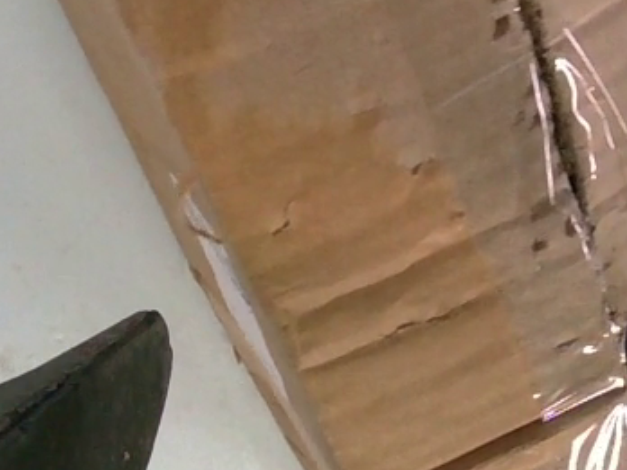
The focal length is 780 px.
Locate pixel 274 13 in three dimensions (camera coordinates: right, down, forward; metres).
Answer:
(-0.006, -0.038, 0.136)

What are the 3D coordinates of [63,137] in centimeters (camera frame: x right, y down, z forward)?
(-10.0, -4.0, 33.0)

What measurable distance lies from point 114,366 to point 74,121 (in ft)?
0.73

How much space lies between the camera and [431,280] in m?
0.16

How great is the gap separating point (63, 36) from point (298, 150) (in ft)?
0.69

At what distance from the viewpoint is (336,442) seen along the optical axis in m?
0.16

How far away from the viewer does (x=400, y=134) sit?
147 mm

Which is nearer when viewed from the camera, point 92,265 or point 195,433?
point 92,265

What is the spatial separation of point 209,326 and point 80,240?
71 mm

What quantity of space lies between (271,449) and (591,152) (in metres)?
0.28

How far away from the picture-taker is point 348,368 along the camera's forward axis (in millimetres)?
154

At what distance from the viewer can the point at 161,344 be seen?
0.15 m

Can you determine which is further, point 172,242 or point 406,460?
point 172,242

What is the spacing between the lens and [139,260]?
352 millimetres

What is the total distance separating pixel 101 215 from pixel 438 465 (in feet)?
0.72

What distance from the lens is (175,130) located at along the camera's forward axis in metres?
0.14

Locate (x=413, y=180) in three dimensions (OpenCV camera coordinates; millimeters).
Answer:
(20, -11, 151)

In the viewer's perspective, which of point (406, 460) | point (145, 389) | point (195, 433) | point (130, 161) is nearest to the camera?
point (145, 389)

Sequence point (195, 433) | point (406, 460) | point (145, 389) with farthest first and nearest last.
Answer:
1. point (195, 433)
2. point (406, 460)
3. point (145, 389)

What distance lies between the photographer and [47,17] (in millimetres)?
317

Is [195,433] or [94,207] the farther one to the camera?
[195,433]

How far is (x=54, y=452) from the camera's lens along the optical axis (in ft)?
0.35
